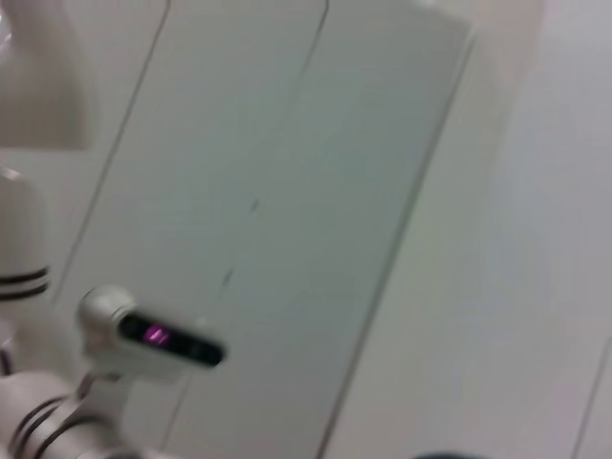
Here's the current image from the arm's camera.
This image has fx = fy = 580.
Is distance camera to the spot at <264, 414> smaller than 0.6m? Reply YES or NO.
NO

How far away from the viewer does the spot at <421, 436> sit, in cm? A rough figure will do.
90cm

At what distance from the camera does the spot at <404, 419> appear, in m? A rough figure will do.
0.96m

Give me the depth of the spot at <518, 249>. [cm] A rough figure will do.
81cm

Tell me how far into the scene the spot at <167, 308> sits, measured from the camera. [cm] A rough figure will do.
121cm

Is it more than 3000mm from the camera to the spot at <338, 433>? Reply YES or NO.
NO

